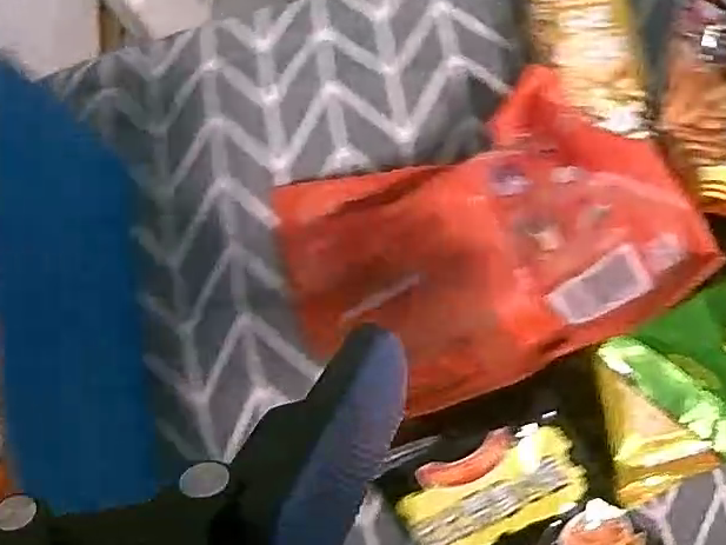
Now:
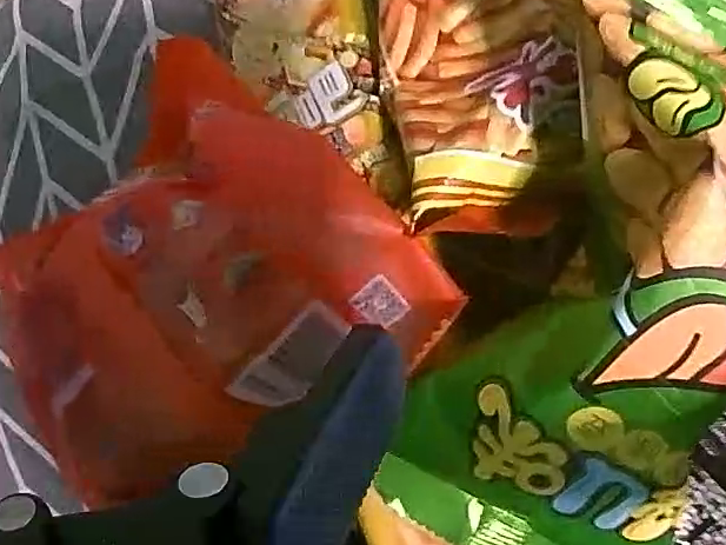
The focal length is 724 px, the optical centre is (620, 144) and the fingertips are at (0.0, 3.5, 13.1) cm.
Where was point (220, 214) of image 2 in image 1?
[589, 177]
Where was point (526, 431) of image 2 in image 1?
out of view
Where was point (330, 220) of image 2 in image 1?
[652, 193]
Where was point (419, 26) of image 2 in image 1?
[694, 94]
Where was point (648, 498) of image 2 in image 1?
out of view
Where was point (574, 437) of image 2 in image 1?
out of view
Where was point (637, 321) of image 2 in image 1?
out of view
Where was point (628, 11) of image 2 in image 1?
out of view
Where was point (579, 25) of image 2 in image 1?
out of view
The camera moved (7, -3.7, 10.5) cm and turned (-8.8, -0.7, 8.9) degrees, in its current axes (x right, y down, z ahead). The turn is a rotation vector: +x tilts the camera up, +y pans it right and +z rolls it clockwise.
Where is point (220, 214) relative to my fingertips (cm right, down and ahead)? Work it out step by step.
In image 1: (589, 177)
Lens distortion: too large to triangulate
Depth: about 12.7 cm
Right of the camera: about -7.9 cm
Down from the camera: about 1.4 cm
From the fingertips = (right, down, depth) - fingertips = (-7.9, 1.4, 12.7) - (0.0, 3.5, 13.1) = (-7.9, -2.1, -0.4) cm
Would closing now pinch that exact spot? no
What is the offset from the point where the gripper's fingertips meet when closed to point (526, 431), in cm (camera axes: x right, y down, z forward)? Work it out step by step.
In image 1: out of view, so can't triangulate
Depth: about 11.5 cm
Right of the camera: about -1.6 cm
Down from the camera: about 4.8 cm
From the fingertips = (right, down, depth) - fingertips = (-1.6, 4.8, 11.5) - (0.0, 3.5, 13.1) = (-1.6, 1.3, -1.6) cm
Would closing now pinch that exact spot? yes
